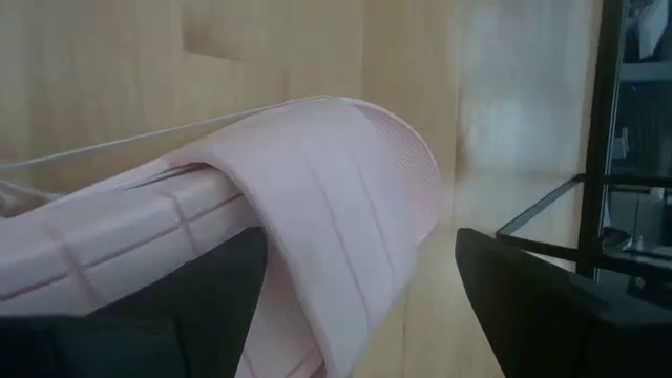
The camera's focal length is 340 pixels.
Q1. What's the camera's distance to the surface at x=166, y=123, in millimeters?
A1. 134 mm

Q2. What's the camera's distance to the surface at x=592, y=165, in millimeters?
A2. 402 mm

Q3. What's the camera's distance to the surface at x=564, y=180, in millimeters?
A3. 376 mm

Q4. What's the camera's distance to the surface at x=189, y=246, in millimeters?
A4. 98 mm

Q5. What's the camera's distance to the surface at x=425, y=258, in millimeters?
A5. 243 mm

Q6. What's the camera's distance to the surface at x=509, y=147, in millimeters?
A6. 297 mm

